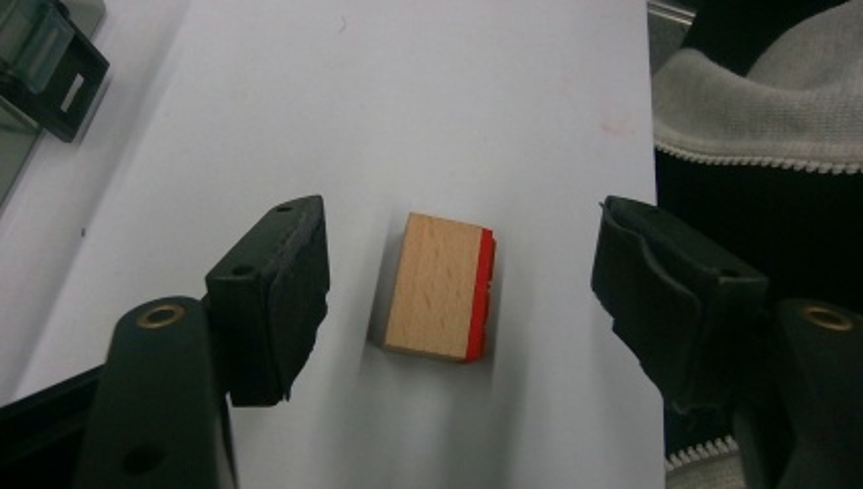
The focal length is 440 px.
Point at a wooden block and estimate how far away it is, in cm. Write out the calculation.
Position in the image: (438, 310)
Opposite edges: (432, 354), (454, 222)
Apparent size = √((454 - 432)² + (354 - 222)²) = 134 px
Actual size ≈ 3.5 cm
Depth = focal length × actual size / apparent size = 440 × 3.5 / 134 = 11.5 cm
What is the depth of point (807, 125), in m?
0.154
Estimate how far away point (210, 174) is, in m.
0.130
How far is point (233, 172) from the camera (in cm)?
13.1
